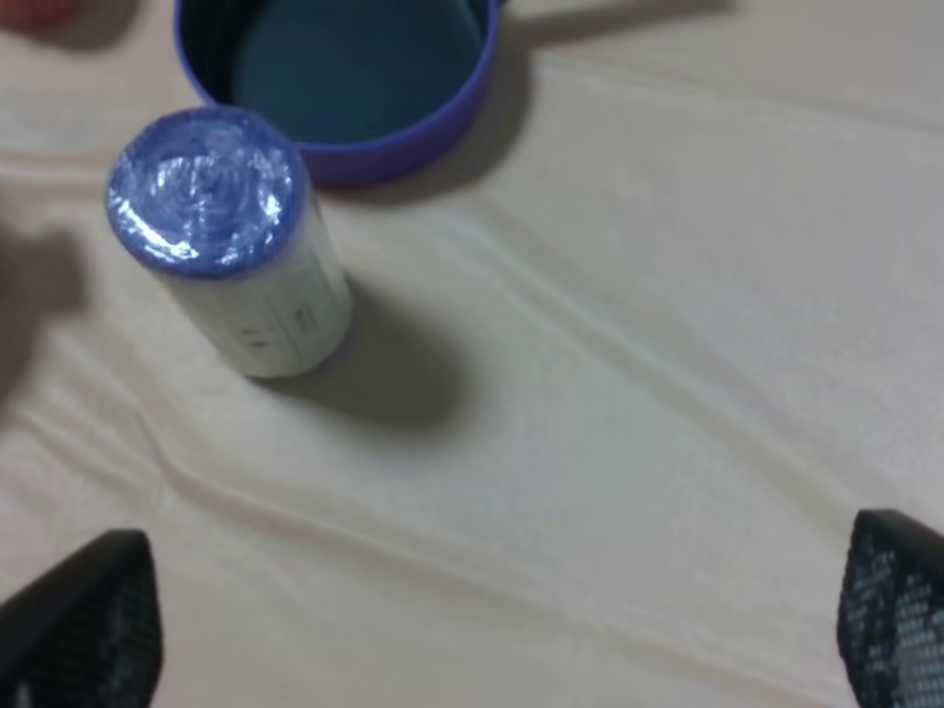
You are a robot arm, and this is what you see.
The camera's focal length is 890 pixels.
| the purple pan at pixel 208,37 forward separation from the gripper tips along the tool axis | 33.6 centimetres |
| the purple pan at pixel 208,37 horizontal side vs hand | left |
